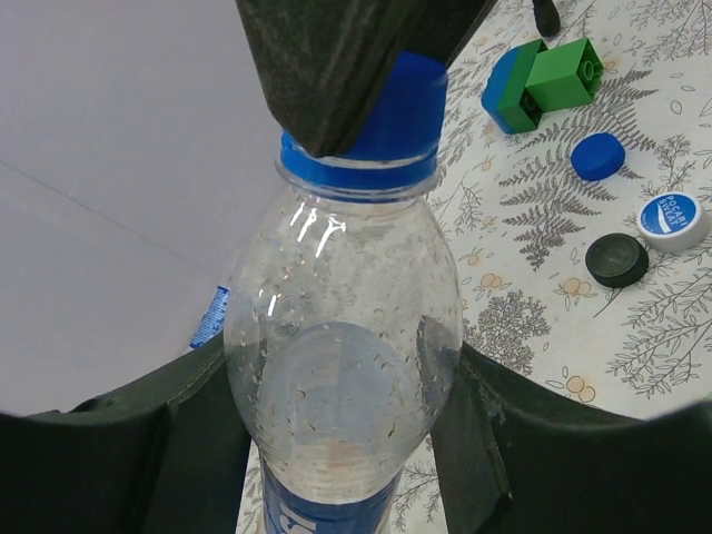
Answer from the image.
<question>which is smaller irl, the black cap at <616, 260> or the green block at <564, 77>
(A) the green block (B) the black cap</question>
<answer>B</answer>
<question>Is the blue label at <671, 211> on the right-hand or left-hand side of the green block at <564, 77> in this picture?
(A) left (B) right</question>
<answer>B</answer>
<question>Determine whether the black cap at <616, 260> must move left or right to become horizontally centred in the image.
(A) left (B) right</question>
<answer>A</answer>
